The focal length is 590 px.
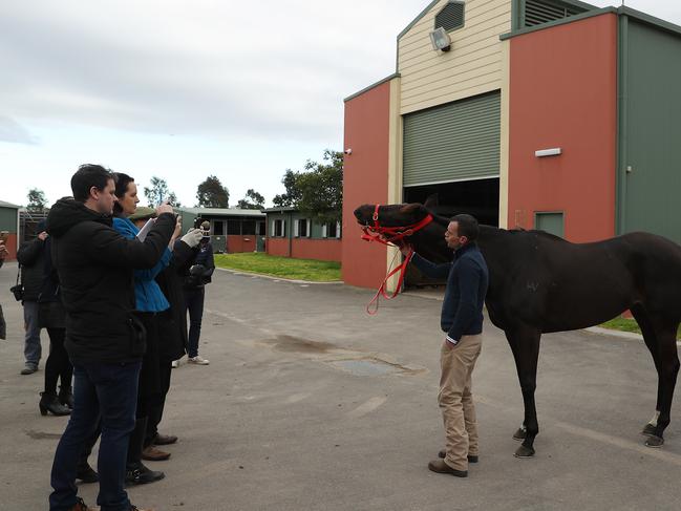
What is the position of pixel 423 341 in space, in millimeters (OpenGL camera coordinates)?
(1341, -1392, -9555)

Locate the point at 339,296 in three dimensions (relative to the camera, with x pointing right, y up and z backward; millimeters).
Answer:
(-30, -1151, -16609)

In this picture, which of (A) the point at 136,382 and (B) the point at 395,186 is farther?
(B) the point at 395,186

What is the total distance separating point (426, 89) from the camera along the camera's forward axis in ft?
53.2

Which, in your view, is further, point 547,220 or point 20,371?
point 547,220

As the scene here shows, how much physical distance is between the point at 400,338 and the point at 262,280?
497 inches

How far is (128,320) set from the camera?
317cm

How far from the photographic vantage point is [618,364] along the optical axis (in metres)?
7.83

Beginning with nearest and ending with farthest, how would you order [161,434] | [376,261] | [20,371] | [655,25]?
[161,434]
[20,371]
[655,25]
[376,261]

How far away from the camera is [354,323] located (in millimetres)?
11547

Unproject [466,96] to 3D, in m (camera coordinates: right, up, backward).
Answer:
(3.19, 4.04, -14.95)

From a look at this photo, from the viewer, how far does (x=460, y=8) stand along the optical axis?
15.1m

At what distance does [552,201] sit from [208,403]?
378 inches

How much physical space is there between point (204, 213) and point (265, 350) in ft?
115

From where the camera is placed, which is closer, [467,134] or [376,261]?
[467,134]

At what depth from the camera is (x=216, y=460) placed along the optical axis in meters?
4.29

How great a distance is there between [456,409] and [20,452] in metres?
3.25

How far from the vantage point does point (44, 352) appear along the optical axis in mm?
8633

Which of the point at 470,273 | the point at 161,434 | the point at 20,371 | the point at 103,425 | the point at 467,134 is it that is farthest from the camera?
the point at 467,134

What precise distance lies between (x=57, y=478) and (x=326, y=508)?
1521 millimetres

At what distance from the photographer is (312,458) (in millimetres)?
4312

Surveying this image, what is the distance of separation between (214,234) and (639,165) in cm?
3632

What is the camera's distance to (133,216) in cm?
450
